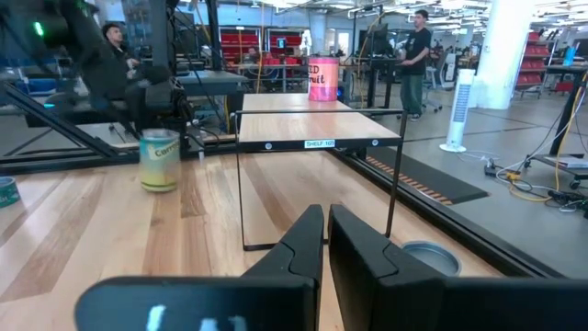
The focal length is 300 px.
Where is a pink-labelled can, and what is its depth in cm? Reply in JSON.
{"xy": [323, 65], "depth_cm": 55.7}
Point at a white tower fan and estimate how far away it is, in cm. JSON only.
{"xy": [452, 146], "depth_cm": 322.3}
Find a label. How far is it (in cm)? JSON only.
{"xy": [310, 143], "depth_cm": 35.0}
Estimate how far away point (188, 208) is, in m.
0.49
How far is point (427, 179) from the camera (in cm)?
247.2
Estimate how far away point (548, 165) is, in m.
2.73
